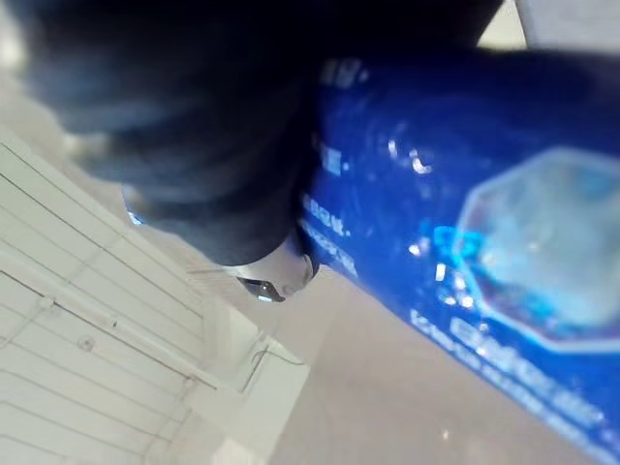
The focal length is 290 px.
pixel (441,167) depth from viewpoint:
2.1in
pixel (240,217) distance from lens:
3.0in
distance from camera to pixel (198,235):
3.1in
camera distance difference pixel (607,43) vs pixel (340,136):
8.6in
range pixel (375,162) to pixel (607,43):
16.6in
viewer distance to pixel (185,214):
2.9in
pixel (375,162) range from camera:
2.4in
Distance (pixel (340,136), pixel (198,235)):
1.8in
